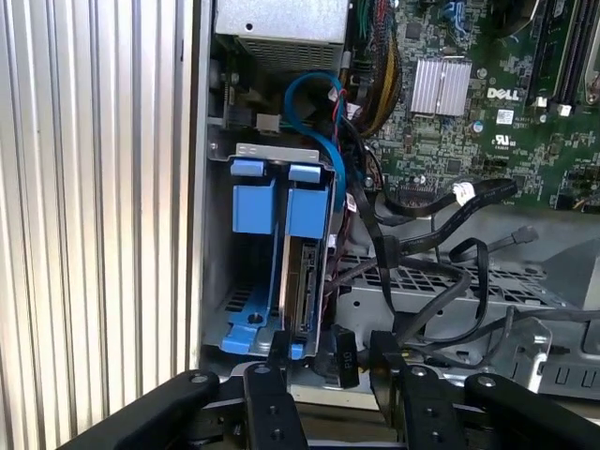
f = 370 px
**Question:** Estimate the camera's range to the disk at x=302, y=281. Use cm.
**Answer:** approximately 21.6 cm

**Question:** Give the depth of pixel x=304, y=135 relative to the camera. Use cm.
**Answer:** approximately 25.4 cm

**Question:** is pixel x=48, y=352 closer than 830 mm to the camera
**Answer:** yes

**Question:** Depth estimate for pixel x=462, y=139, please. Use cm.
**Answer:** approximately 31.6 cm

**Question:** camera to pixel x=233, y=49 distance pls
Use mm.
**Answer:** approximately 200 mm

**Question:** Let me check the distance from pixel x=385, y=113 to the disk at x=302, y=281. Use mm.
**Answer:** approximately 127 mm

